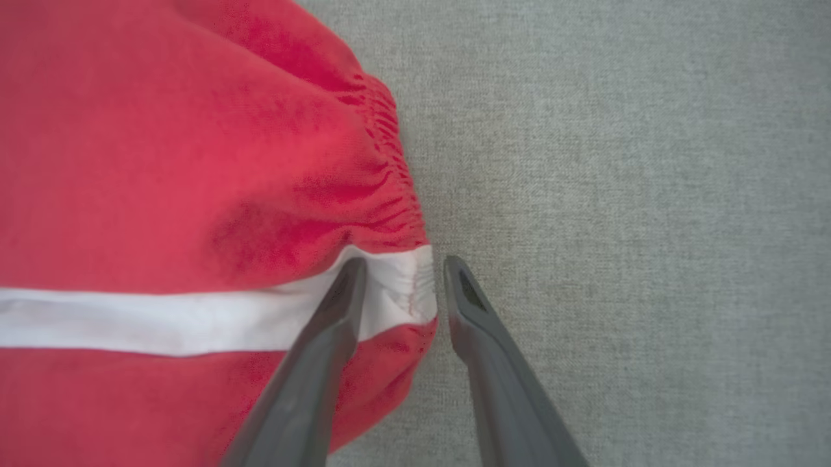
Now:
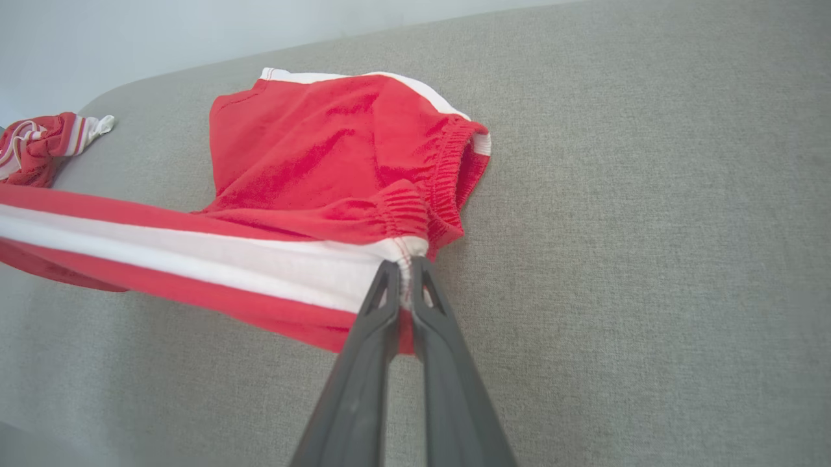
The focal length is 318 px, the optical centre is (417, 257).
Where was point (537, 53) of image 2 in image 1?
out of view
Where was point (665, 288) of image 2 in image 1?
[731, 434]
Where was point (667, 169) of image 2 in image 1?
[760, 193]
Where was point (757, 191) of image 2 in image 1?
out of view
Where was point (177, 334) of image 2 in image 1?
out of view
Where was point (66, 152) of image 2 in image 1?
out of view
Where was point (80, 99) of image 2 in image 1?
out of view
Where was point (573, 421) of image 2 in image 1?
out of view
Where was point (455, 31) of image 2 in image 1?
out of view
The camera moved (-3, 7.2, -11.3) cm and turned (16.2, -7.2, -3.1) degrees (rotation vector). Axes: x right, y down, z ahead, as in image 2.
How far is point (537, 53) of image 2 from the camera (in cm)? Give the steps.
Match in image 1: out of view, so can't triangulate
Depth by eye ≈ 28.4 cm
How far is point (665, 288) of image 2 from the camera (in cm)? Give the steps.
Match in image 1: (731, 434)
Lens distortion: too large to triangulate
Depth by eye ≈ 17.9 cm
